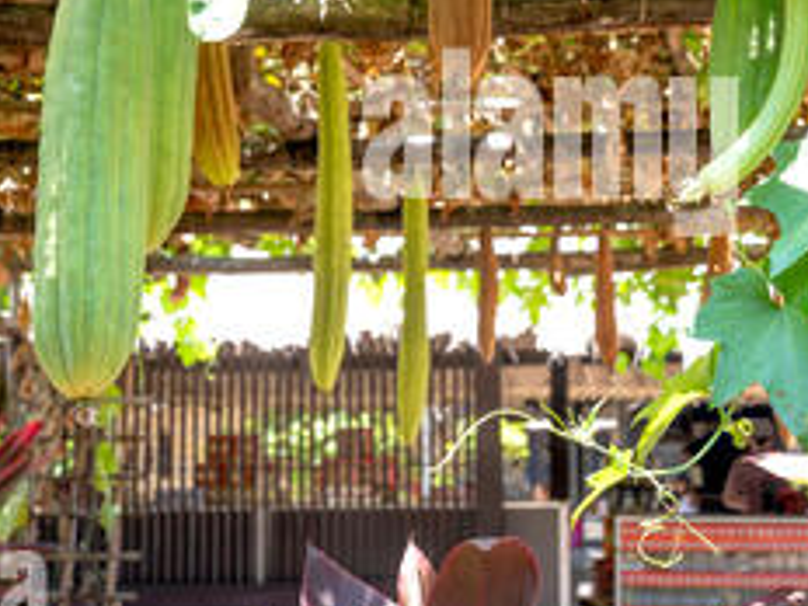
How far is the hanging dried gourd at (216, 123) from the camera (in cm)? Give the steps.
Endpoints: (217, 43), (216, 187)
Physical size: about 25.9 cm
Size in the image = sqrt((217 - 216)^2 + (187 - 43)^2) = 144 px
Focal length: about 1540 px
Distance from the camera = focal length * physical size / size in the image = 1540 * 25.9 / 144 = 277.0 cm
